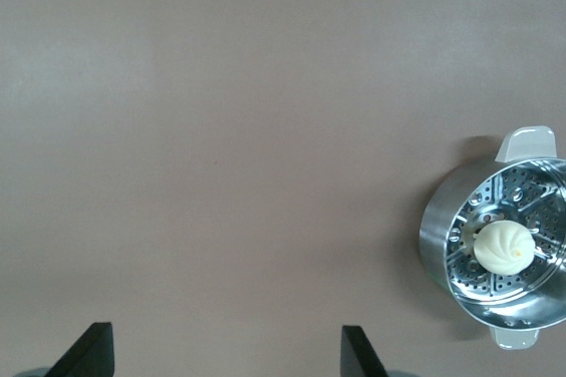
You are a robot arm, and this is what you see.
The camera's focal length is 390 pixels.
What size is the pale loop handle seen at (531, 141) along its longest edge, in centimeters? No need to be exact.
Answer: Approximately 7 cm.
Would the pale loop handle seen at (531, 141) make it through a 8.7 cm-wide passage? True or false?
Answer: true
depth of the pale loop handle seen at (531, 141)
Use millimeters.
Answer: 487 mm, roughly.
